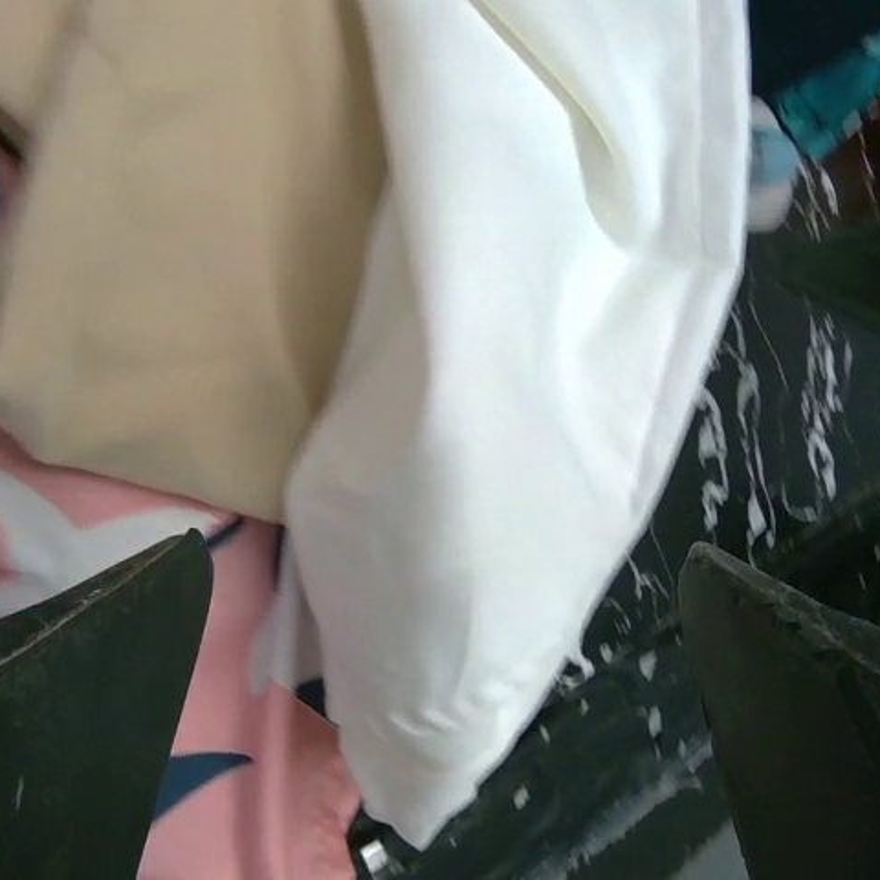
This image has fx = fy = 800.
Input: Are the parallel jaws to the left of the white fabric at <558, 255>?
Output: yes
Input: moving the gripper 0.09 m forward: do the fingertips end up past the white fabric at <558, 255>?
Output: no
